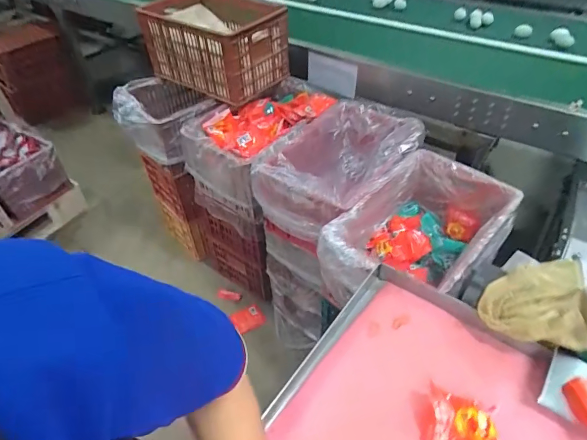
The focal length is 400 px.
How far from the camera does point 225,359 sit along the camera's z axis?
0.33 metres

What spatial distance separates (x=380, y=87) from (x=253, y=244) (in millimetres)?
719

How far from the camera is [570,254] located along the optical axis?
2.548 ft

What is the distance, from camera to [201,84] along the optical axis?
147.0 cm

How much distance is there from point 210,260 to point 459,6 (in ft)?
4.70

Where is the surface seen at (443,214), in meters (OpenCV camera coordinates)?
(0.454, -0.018, 1.214)

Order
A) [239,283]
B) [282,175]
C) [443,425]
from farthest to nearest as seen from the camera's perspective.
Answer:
[239,283], [282,175], [443,425]

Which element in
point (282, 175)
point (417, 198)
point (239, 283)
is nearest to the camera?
point (282, 175)

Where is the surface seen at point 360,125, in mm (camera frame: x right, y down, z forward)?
(218, -305, 1303)

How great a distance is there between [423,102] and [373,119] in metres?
0.18

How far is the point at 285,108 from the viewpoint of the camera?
4.342 feet

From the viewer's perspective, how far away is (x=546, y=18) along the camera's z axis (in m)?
1.42

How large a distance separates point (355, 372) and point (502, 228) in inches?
21.78

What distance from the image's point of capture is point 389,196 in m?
1.11

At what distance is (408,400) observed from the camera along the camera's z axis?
0.67 m

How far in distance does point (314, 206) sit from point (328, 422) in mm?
562

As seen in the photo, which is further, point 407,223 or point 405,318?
point 407,223

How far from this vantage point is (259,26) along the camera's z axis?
124.6cm

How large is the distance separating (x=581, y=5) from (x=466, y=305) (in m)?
1.88

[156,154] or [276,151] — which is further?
[156,154]

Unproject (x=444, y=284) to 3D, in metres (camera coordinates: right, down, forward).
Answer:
(0.317, 0.136, 0.844)

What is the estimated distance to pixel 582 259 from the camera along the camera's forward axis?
77.1 centimetres
